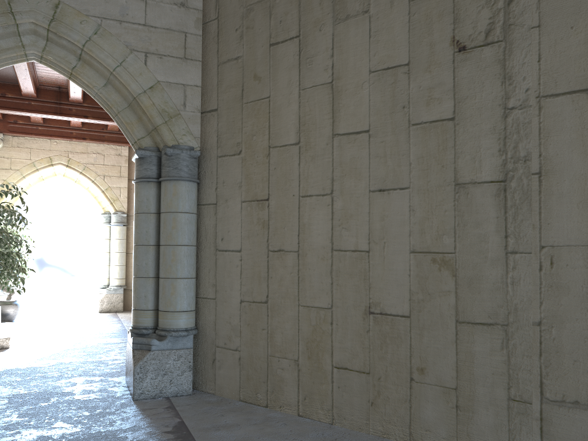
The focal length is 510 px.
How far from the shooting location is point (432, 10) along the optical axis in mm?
2665

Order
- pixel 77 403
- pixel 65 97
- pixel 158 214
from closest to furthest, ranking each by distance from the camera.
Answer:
pixel 77 403, pixel 158 214, pixel 65 97

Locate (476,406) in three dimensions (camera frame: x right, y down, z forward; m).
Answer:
(0.88, 0.78, 2.46)

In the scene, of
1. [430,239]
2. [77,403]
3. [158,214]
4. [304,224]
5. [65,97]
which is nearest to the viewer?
[430,239]

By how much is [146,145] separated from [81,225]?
7.53 m

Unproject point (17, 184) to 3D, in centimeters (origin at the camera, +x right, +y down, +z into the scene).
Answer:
(-454, -98, 834)

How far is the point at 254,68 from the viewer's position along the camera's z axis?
345cm

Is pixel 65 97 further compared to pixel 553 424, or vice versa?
pixel 65 97

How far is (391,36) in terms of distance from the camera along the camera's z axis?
9.22 feet

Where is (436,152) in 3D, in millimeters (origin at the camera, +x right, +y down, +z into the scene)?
(737, -474, 2628)

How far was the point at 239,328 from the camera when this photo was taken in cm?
347

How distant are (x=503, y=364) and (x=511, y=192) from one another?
81 cm

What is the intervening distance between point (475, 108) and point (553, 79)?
1.16ft

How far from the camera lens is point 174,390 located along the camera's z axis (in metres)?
3.54

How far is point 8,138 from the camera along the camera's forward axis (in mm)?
8311

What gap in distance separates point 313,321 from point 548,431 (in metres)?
1.35

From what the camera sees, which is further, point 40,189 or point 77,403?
point 40,189

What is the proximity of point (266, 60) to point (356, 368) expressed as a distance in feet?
6.78

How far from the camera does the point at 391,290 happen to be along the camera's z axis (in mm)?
2765

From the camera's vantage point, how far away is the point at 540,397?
2.29m

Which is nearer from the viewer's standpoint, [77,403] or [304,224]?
[304,224]

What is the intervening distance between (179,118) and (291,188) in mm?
1043

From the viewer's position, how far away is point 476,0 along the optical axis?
2.52 m
